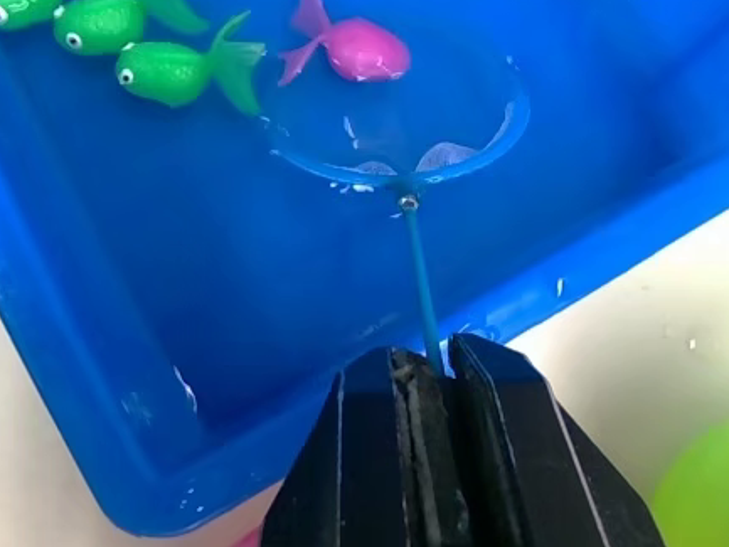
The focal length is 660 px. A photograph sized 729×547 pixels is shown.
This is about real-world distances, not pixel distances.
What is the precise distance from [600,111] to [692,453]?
0.113m

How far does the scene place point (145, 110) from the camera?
18.6 centimetres

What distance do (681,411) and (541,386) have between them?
0.165 meters

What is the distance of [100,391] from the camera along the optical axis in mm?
104

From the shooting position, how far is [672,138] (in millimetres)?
217

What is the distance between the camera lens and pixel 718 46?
0.202 metres

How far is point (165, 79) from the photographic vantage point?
178mm

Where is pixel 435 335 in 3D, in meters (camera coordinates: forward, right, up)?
(0.105, 0.011, -0.010)

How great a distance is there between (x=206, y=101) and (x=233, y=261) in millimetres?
46

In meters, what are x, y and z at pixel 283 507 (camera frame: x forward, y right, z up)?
(0.062, -0.008, -0.022)

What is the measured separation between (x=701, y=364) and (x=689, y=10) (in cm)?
11.3

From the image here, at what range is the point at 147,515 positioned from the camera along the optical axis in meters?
0.101

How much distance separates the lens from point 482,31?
21.4cm

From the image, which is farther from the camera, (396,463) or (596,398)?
(596,398)

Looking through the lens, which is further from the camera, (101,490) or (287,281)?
(287,281)

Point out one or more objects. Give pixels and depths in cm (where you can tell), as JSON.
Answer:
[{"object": "net", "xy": [403, 128]}, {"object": "pink fish", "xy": [354, 46], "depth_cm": 18.8}]

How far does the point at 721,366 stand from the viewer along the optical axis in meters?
0.217

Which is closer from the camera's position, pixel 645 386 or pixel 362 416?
pixel 362 416
